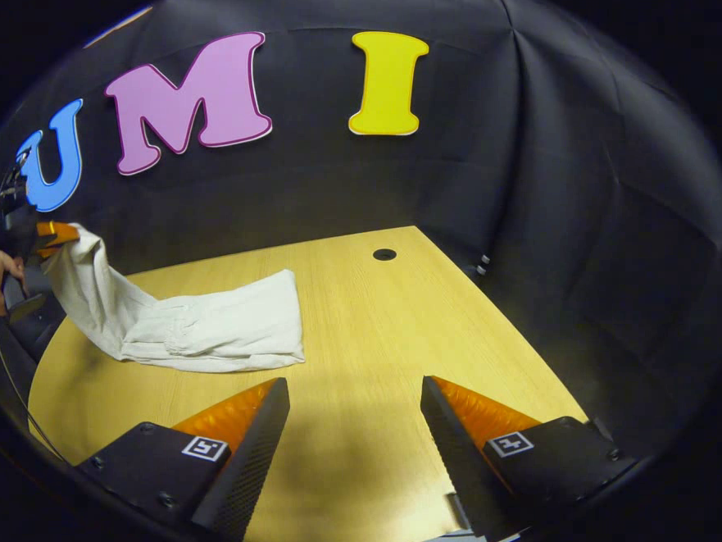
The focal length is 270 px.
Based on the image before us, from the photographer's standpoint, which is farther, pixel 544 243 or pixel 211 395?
pixel 544 243

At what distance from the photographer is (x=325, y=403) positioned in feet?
0.994

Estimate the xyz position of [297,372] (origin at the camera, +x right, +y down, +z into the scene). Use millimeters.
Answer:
(-92, 168, 347)

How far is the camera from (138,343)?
36.7 cm

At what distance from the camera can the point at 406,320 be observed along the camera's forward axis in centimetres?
43.2

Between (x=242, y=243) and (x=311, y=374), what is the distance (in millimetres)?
446

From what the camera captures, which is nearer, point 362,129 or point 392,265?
point 362,129

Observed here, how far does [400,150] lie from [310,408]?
23.43 inches

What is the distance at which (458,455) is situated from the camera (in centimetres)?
7.5

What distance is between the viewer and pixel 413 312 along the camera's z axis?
0.447m

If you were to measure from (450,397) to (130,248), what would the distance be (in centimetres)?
79.8

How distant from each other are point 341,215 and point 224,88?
17.62 inches

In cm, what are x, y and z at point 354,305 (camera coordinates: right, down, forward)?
(-1.2, 7.1, 47.3)

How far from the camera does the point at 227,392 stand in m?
0.310

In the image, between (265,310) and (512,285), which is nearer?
(265,310)

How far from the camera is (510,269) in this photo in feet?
2.164

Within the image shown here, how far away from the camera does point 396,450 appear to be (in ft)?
0.779

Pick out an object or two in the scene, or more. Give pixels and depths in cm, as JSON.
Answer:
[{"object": "white trousers", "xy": [211, 330], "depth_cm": 37.3}, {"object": "wooden table", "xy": [398, 323], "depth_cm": 42.7}]
